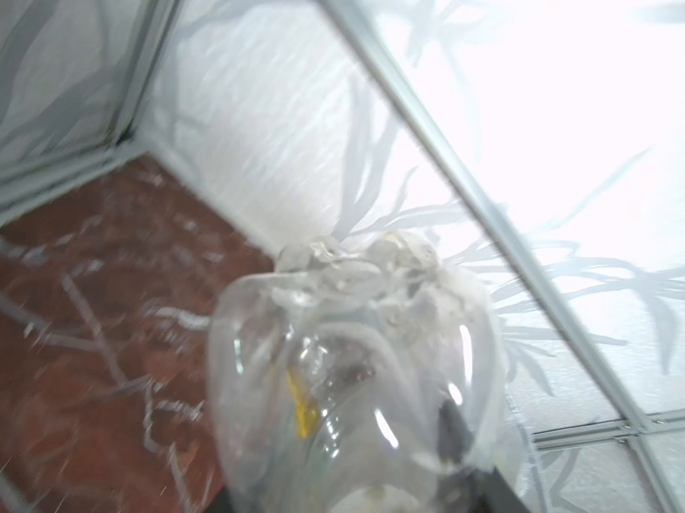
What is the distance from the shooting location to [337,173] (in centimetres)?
49.7

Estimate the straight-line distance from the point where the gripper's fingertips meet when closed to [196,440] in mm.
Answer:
385

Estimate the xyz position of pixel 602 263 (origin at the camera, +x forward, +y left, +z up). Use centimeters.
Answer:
(46.2, -45.2, -1.2)

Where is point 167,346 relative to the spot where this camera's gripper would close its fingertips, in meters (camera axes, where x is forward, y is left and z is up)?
(0.315, 0.241, -0.063)

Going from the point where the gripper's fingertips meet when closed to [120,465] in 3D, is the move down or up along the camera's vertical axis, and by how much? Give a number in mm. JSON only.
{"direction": "down", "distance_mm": 160}

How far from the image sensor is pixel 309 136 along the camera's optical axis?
47.3 cm

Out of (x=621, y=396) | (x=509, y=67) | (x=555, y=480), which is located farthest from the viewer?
(x=555, y=480)

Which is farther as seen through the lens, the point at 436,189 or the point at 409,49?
the point at 436,189

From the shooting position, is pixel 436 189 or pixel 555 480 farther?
pixel 555 480

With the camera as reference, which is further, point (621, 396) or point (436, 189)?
point (621, 396)

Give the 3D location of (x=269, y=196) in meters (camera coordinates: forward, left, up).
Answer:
(0.559, 0.135, 0.107)

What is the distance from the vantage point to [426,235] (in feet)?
1.713

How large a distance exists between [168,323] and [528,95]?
570 millimetres

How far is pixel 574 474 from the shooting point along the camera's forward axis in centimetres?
70.2

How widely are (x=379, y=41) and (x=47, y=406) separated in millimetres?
524

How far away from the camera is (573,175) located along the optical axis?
1.310 ft

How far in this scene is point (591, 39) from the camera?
12.37 inches

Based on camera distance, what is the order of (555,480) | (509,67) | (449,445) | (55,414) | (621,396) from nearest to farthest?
1. (449,445)
2. (55,414)
3. (509,67)
4. (621,396)
5. (555,480)

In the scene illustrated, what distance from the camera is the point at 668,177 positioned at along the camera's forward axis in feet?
1.203

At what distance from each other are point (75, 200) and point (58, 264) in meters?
0.092

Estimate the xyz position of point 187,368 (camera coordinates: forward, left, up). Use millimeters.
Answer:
(414, 210, -143)

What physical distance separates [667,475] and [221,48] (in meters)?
1.169

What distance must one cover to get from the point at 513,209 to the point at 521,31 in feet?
0.747

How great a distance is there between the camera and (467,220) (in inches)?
19.03

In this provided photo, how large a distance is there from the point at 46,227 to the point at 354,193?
1.342 ft

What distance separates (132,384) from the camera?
369 mm

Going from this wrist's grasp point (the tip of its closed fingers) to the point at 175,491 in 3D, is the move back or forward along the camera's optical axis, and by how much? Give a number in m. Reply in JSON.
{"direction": "forward", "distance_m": 0.256}
